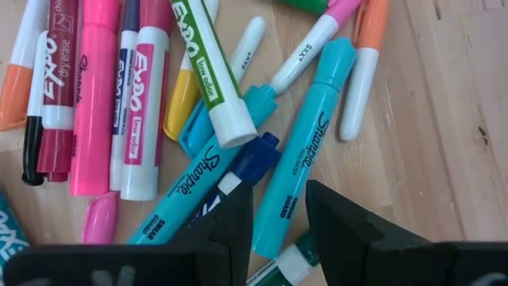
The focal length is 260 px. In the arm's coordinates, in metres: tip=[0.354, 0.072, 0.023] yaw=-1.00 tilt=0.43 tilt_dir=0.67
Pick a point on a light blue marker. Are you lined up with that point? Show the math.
Light blue marker: pixel (305, 151)
Spot straight below the gripper: (278, 184)
Offset right in the picture ≈ 0.013 m
Offset up in the picture ≈ 0.017 m
Picture right, in the arm's axes = (cos(yaw), sin(yaw)) = (cos(-1.00), sin(-1.00)) = (0.540, -0.841)
Picture up, in the arm's axes = (-sin(yaw), cos(yaw)) = (0.841, 0.540)
Move = offset right * picture right + offset up * picture up = 0.013 * (0.540, -0.841) + 0.017 * (0.841, 0.540) = (0.021, -0.002) m
New position = tip + move = (0.354, 0.072) + (0.021, -0.002) = (0.375, 0.070) m
Length of the move = sqrt(0.021^2 + (-0.002)^2) = 0.021 m
Lined up (within 0.02 m)? 0.021 >= 0.02, so no
